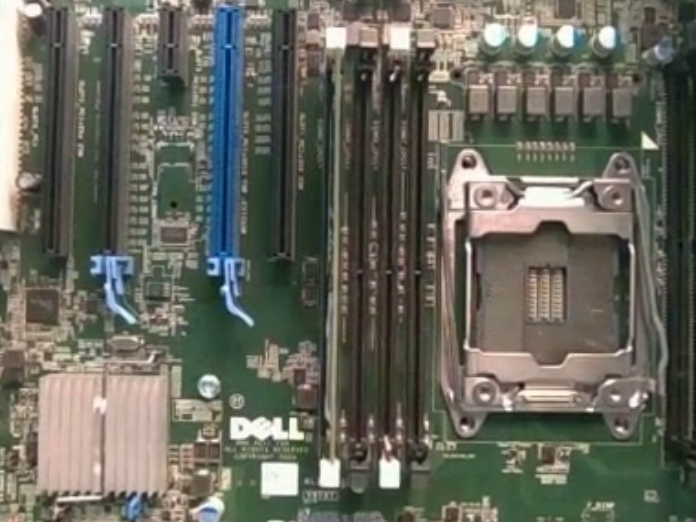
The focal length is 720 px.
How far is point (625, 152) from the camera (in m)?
0.263
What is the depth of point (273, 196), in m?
0.259
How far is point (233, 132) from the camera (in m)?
0.257
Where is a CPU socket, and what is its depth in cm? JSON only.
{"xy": [544, 284], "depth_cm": 26.0}
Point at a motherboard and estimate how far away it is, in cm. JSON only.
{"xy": [367, 204], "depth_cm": 26.1}
